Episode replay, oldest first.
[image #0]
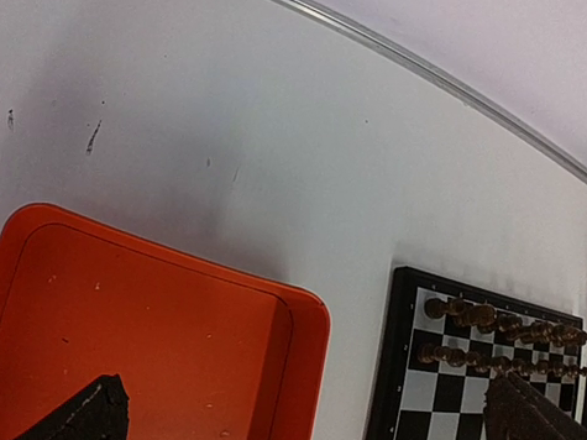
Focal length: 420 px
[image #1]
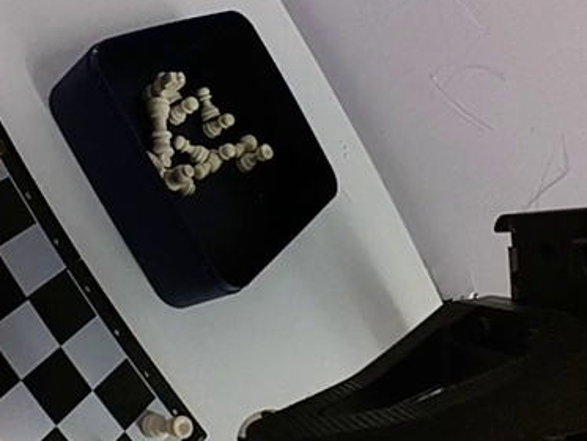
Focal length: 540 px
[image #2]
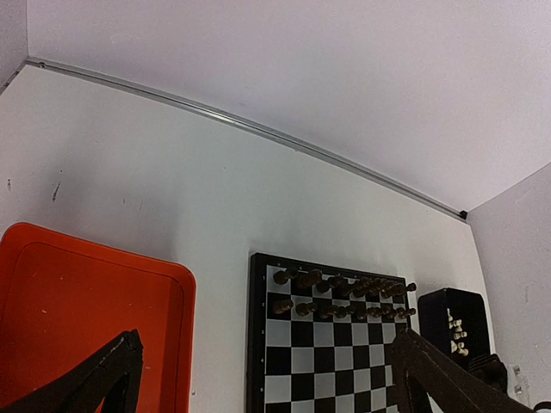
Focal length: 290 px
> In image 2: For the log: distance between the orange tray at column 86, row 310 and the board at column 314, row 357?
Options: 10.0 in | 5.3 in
10.0 in
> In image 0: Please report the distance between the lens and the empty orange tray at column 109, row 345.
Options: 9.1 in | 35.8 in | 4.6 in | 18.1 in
9.1 in
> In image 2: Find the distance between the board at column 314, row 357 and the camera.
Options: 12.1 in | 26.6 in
12.1 in
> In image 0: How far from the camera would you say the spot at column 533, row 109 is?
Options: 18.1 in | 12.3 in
18.1 in
